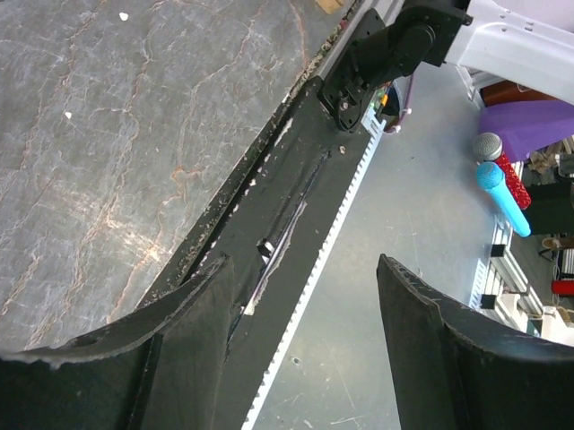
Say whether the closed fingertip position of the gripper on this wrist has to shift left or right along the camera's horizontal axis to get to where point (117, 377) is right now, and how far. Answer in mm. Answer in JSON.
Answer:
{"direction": "left", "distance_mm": 33}

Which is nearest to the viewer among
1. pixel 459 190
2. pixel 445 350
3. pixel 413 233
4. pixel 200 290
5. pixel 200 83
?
pixel 445 350

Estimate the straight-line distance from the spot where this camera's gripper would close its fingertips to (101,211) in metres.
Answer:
0.205

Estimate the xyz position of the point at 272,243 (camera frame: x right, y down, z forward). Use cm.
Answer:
(-1.4, 2.8, 39.0)

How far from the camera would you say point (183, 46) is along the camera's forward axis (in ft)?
1.157

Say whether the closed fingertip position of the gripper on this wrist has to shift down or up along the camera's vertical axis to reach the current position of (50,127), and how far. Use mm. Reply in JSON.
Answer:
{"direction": "up", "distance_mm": 80}

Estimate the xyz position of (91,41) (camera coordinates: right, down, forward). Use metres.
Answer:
(-0.148, -0.132, 0.302)

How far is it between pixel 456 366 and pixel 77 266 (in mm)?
276

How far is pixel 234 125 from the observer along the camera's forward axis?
37.9 cm

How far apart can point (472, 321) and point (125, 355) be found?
7.0 centimetres

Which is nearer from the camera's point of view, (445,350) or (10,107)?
(445,350)

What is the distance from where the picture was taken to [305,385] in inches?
15.61

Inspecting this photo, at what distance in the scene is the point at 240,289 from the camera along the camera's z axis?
0.361 meters

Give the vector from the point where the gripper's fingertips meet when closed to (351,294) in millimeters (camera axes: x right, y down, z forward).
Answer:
(69, 75, 309)

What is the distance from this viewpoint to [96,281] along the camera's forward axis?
0.940 feet

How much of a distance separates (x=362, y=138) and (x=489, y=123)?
39.9cm

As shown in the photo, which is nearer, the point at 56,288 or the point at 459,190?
the point at 56,288

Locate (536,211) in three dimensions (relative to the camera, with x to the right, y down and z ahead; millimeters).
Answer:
(1963, -25, 2916)

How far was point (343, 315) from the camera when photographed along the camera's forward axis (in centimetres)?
44.6

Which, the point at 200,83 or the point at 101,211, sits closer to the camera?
the point at 101,211

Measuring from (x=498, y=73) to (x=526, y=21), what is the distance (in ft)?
0.178

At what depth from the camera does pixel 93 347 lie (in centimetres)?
7.0

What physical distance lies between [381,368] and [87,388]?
1.582 feet

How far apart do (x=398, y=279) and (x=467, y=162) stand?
2.236 feet

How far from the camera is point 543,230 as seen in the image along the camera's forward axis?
299.5 cm

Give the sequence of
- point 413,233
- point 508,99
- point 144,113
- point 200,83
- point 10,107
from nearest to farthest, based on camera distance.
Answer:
1. point 10,107
2. point 144,113
3. point 200,83
4. point 413,233
5. point 508,99

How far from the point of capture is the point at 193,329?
0.312ft
